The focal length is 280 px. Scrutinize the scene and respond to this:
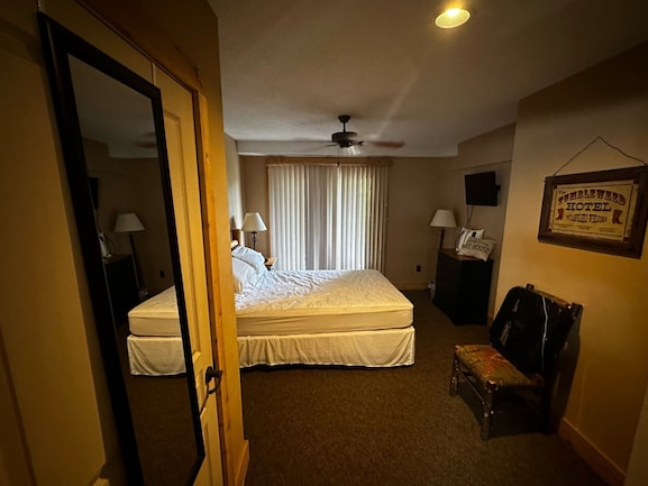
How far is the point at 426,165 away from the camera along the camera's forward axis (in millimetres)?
4986

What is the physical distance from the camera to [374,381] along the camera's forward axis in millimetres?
2605

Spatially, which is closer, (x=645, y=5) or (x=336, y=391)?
(x=645, y=5)

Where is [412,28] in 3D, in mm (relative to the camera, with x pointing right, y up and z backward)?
(442, 1056, -1435)

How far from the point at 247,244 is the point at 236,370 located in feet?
11.4

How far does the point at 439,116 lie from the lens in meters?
2.89

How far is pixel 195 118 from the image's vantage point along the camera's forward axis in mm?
1126

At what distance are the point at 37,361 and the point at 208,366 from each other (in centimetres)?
81

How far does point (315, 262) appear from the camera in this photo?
5.12 meters

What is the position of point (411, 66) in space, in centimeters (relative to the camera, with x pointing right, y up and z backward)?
(56, 111, -183)

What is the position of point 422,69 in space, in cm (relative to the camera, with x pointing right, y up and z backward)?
(64, 112, -186)

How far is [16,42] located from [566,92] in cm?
269

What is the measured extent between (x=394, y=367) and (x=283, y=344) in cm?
114

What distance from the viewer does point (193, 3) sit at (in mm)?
1127

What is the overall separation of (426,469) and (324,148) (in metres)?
3.91

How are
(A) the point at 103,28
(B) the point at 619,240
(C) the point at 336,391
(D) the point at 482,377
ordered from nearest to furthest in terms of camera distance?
(A) the point at 103,28 → (B) the point at 619,240 → (D) the point at 482,377 → (C) the point at 336,391

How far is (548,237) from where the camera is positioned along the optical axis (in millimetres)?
2064

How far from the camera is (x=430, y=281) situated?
5.32 metres

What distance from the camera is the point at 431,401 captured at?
233cm

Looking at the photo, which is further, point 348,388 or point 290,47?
point 348,388

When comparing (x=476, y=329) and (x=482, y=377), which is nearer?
(x=482, y=377)

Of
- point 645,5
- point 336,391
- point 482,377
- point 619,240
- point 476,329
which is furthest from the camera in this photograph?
point 476,329

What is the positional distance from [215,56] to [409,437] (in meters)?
2.59
